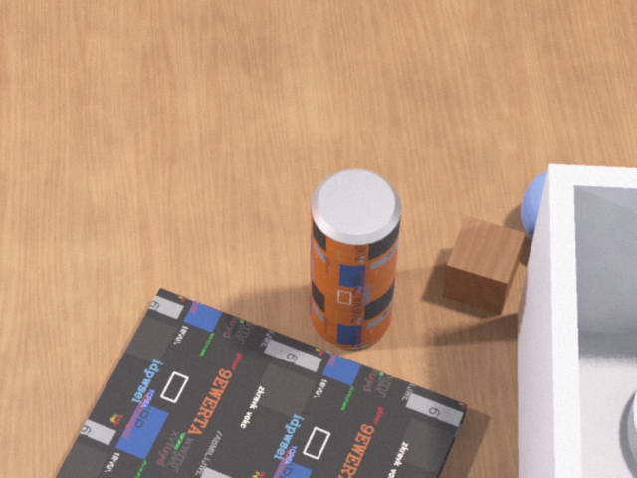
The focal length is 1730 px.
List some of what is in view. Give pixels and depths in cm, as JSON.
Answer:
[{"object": "block", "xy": [483, 264], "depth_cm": 109.7}]

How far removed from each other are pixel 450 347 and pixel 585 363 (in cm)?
8.6

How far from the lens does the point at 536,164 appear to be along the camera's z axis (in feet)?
3.891

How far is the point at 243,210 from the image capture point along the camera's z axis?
3.819ft

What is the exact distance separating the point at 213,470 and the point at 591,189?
0.283 metres

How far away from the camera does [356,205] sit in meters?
1.007

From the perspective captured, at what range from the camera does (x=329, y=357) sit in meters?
1.087

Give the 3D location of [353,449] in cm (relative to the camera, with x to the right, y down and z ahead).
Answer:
(2.2, 12.8, 105.4)

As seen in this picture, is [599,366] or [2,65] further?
[2,65]

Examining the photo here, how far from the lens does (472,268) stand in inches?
43.11

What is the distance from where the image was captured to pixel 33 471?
1062 mm

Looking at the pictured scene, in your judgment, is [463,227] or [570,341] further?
[463,227]

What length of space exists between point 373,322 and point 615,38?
12.24 inches

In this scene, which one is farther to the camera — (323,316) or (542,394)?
(323,316)

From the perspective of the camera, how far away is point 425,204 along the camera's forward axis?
45.98 inches

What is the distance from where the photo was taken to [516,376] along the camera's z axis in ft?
3.607

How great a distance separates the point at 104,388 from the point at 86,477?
70 mm

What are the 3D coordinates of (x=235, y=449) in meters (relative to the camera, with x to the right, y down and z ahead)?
(-0.051, 0.128, 1.053)
